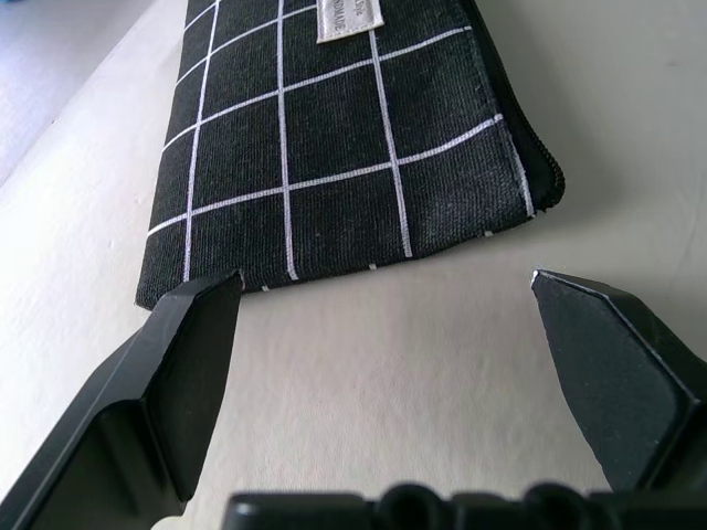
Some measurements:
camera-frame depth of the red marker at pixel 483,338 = no red marker in view
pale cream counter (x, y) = 386,374
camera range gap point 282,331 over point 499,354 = 1.1 in
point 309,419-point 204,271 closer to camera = point 309,419
